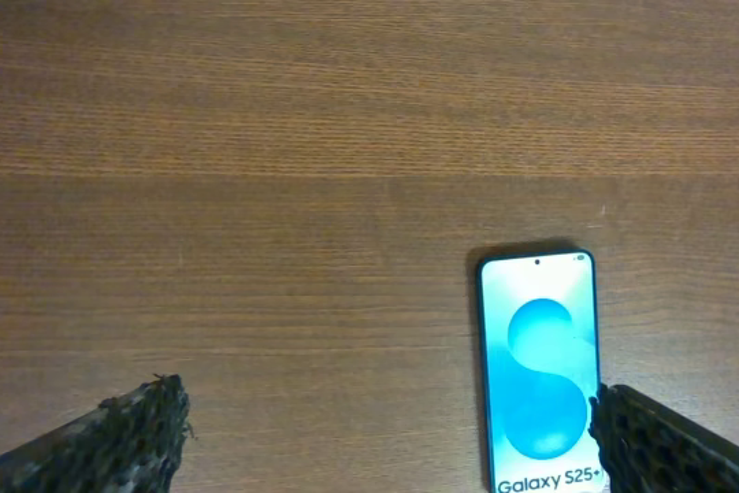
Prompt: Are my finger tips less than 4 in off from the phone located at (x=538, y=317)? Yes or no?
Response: no

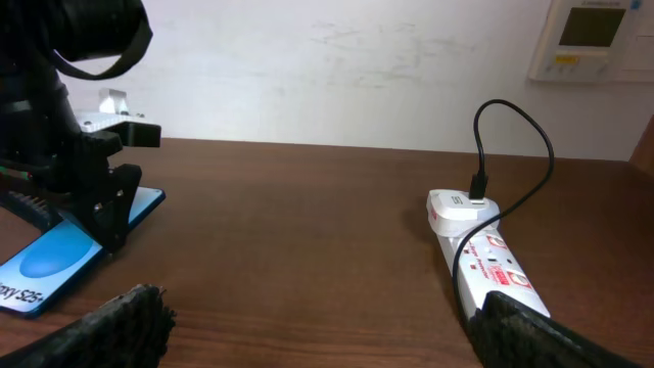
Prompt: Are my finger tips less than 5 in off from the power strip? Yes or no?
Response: no

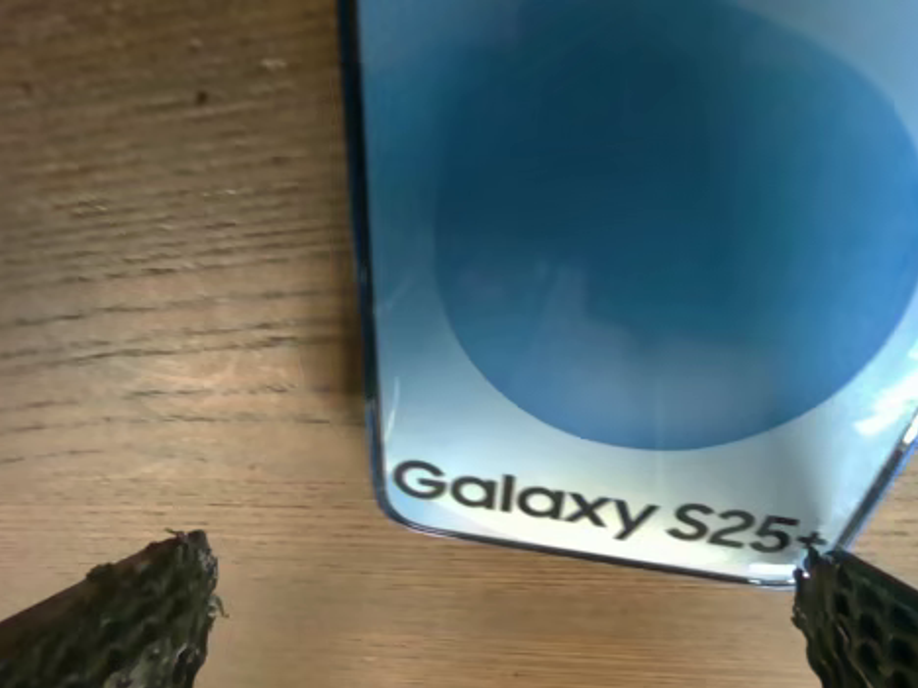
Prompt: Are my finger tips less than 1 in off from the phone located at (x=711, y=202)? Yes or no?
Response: no

